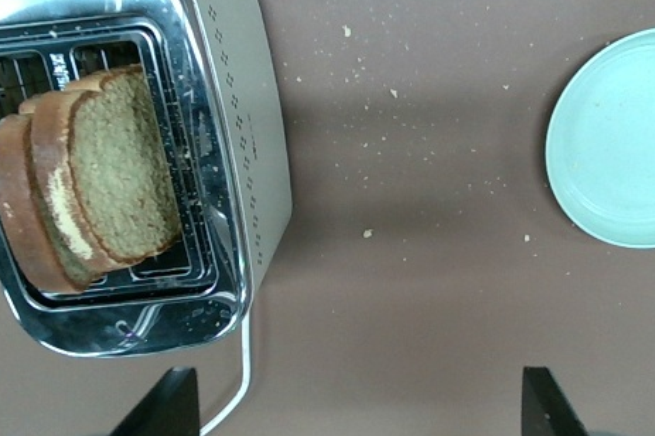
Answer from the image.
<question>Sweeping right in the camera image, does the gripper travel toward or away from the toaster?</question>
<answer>Away from</answer>
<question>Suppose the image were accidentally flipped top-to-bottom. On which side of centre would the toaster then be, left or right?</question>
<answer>Left</answer>
